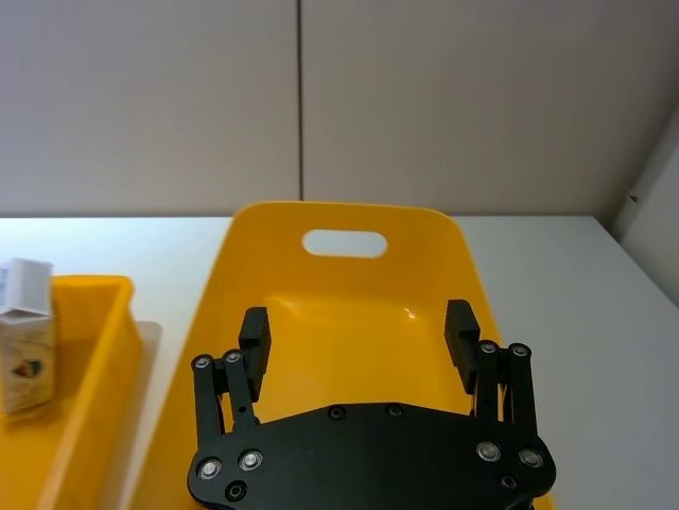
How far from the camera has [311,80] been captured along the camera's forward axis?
17.83 inches

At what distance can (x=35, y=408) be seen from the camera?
0.34m

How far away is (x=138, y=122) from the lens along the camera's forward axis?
46.5cm

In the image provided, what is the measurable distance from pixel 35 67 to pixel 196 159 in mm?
175

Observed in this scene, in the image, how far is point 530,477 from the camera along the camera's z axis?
0.328ft

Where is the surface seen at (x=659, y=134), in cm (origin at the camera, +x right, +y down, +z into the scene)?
(41.4, -15.6, 53.7)

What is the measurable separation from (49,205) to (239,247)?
0.33 m

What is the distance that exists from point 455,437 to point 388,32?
41.8 centimetres

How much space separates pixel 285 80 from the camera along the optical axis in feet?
1.47

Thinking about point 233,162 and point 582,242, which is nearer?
point 233,162

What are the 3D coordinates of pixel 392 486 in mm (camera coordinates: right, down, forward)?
(12, 55, 98)

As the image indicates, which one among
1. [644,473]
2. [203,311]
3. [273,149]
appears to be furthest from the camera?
[273,149]

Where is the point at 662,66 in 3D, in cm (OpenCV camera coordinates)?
(35.9, -21.0, 46.2)

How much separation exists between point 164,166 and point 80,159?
9.6 centimetres

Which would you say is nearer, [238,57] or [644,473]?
[644,473]

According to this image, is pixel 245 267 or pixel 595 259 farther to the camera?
pixel 595 259

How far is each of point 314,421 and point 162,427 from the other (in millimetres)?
138

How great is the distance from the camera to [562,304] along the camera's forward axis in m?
0.49

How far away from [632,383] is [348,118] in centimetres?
41.3

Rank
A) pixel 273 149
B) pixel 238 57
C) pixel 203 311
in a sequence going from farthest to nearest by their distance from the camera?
pixel 273 149 → pixel 238 57 → pixel 203 311

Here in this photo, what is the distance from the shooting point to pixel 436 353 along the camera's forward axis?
16.09 inches

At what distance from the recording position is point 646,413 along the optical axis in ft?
1.29

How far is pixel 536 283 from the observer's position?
513 mm
